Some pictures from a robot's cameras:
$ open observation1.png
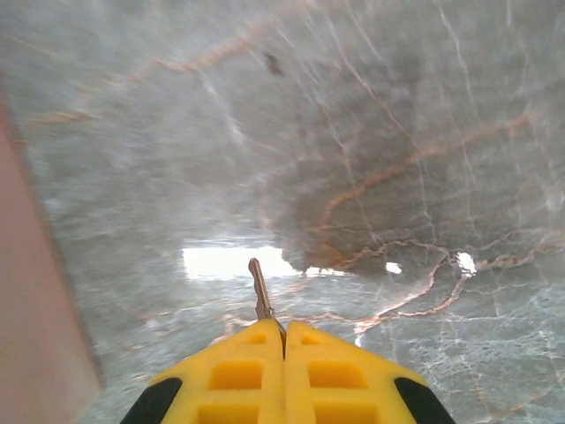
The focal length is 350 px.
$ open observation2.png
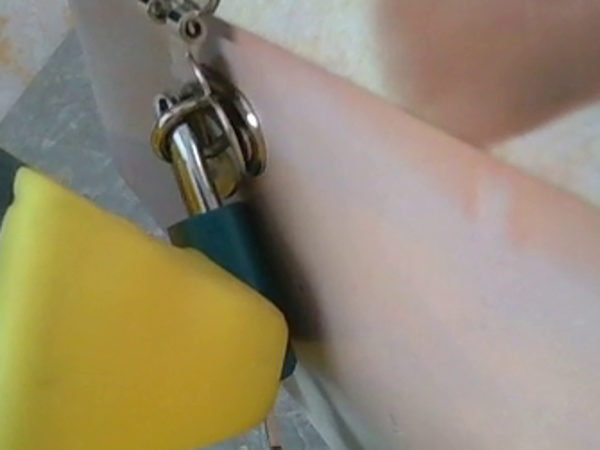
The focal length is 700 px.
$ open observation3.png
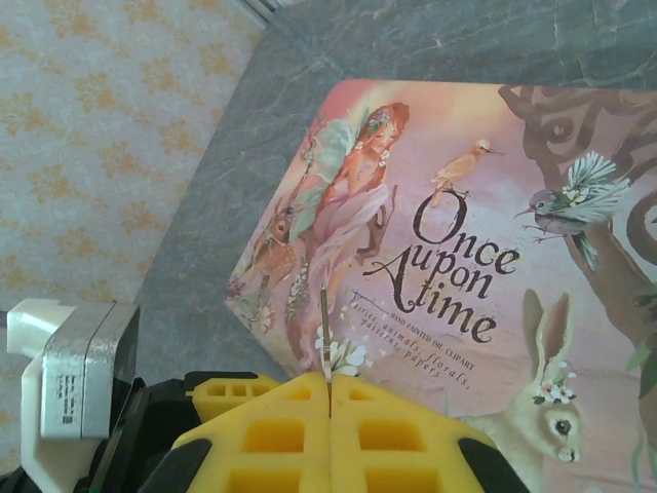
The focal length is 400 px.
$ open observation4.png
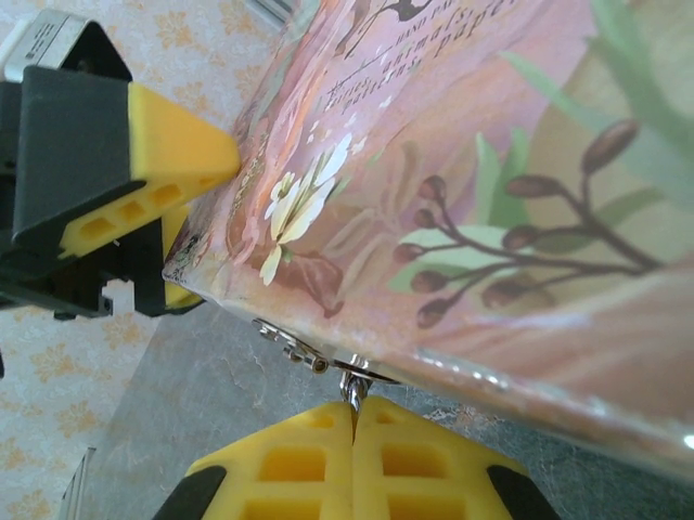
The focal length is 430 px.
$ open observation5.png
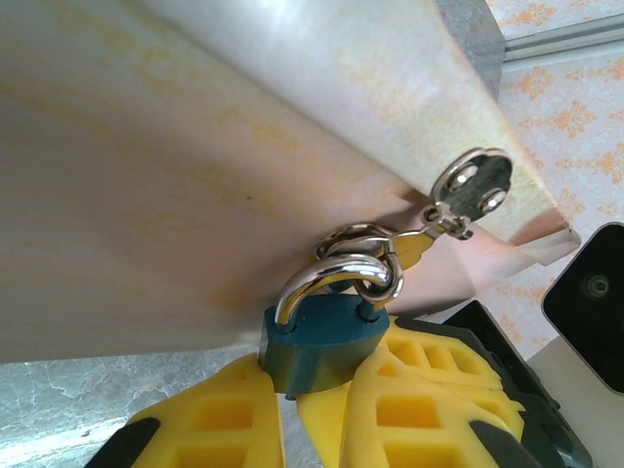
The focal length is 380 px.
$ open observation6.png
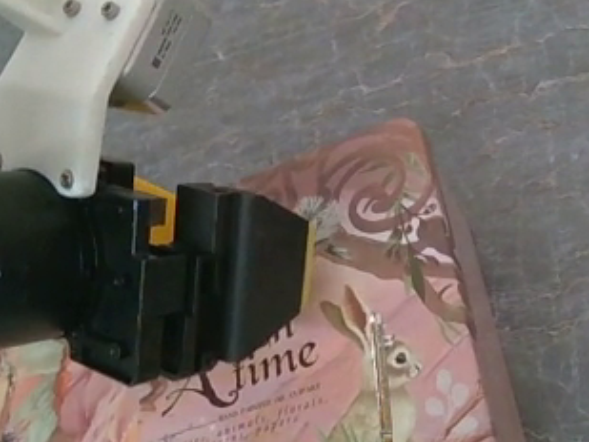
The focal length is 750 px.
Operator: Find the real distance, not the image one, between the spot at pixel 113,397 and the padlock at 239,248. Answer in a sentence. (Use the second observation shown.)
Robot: The estimated distance from the padlock at 239,248 to the spot at pixel 113,397 is 1.1 in.
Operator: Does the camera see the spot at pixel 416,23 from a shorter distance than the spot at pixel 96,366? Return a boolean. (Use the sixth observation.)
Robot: false
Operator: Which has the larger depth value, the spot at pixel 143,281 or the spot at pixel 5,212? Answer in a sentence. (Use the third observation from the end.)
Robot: Looking at the spot at pixel 143,281 and the spot at pixel 5,212, the one further back is the spot at pixel 143,281.
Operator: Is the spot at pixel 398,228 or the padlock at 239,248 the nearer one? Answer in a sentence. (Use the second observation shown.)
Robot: Of the spot at pixel 398,228 and the padlock at 239,248, the camera is closer to the spot at pixel 398,228.
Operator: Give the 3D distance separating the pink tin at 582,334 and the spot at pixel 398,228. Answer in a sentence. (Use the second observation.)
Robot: The Euclidean distance from the pink tin at 582,334 to the spot at pixel 398,228 measures 0.8 in.
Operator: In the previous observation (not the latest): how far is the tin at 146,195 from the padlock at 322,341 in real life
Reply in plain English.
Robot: Straight-line distance, the padlock at 322,341 to the tin at 146,195: 1.6 in.
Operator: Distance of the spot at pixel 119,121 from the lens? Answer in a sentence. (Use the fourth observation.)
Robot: The spot at pixel 119,121 appears at a camera distance of 5.0 in.
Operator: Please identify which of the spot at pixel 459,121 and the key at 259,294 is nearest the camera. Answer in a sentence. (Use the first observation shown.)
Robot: Looking at the spot at pixel 459,121 and the key at 259,294, the camera sits closer to the spot at pixel 459,121.
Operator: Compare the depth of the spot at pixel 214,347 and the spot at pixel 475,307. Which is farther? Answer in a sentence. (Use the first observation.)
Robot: Looking at the spot at pixel 214,347 and the spot at pixel 475,307, the one further back is the spot at pixel 475,307.
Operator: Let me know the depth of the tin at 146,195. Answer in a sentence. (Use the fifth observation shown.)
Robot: In camera coordinates, the tin at 146,195 has a depth of 2.0 in.
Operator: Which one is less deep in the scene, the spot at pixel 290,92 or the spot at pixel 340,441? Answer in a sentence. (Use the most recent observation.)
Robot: Between the spot at pixel 340,441 and the spot at pixel 290,92, the nearer to the camera turns out to be the spot at pixel 340,441.
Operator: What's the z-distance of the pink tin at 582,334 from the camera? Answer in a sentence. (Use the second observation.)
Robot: The pink tin at 582,334 is at a depth of 2.0 in.
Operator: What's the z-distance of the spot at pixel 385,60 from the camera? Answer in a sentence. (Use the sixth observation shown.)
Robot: Relative to the camera, the spot at pixel 385,60 sits at a depth of 19.5 in.
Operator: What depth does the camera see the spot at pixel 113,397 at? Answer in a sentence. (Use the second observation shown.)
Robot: The range from the camera to the spot at pixel 113,397 is 2.9 in.
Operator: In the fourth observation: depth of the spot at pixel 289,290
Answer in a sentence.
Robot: The camera depth at the spot at pixel 289,290 is 3.2 in.
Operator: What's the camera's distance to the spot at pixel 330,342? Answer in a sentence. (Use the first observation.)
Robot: Seen from the camera, the spot at pixel 330,342 lies at a depth of 3.1 in.
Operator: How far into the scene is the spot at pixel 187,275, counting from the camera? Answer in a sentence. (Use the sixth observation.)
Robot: The spot at pixel 187,275 has a depth from the camera of 9.9 in.
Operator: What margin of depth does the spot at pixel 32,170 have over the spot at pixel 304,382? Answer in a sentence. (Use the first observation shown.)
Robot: Subtracting the depth of the spot at pixel 304,382 from that of the spot at pixel 32,170 gives 2.5 in.
